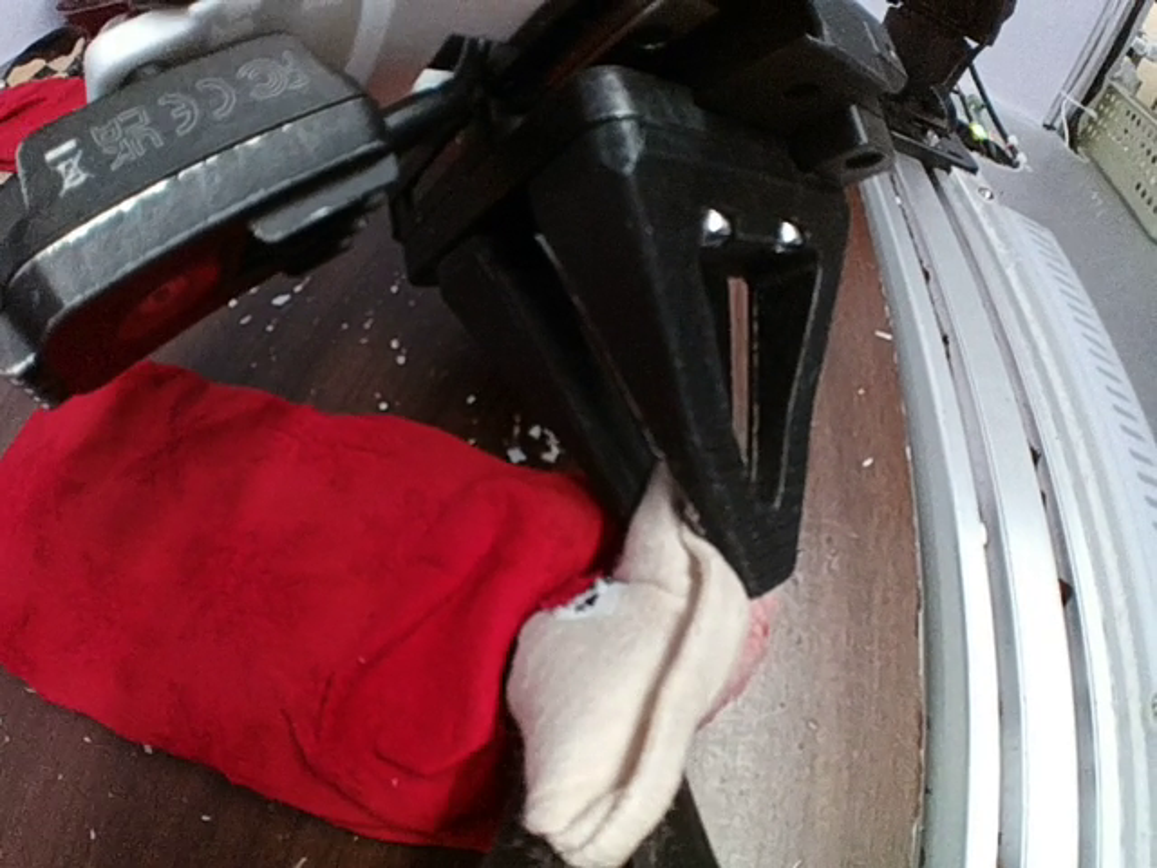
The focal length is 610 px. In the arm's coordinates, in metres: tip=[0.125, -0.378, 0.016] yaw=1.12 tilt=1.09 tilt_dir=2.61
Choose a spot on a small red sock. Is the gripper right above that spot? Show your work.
Small red sock: at (282, 592)
Spot straight below the gripper: (600, 762)
Offset right in the image ~ -0.060 m
Offset up in the image ~ 0.024 m
Image right, in the arm's axes = (cos(yaw), sin(yaw)) = (cos(1.12), sin(1.12)) = (0.436, 0.900)
Image up, in the arm's axes = (-sin(yaw), cos(yaw)) = (-0.900, 0.436)
Move = offset right * image right + offset up * image up = -0.060 * (0.436, 0.900) + 0.024 * (-0.900, 0.436) = (-0.048, -0.044) m
New position = tip + move = (0.125, -0.378) + (-0.048, -0.044) = (0.077, -0.422) m
Length of the move = sqrt((-0.048)**2 + (-0.044)**2) = 0.065 m
Lined up (within 0.02 m)? 0.065 >= 0.02, so no
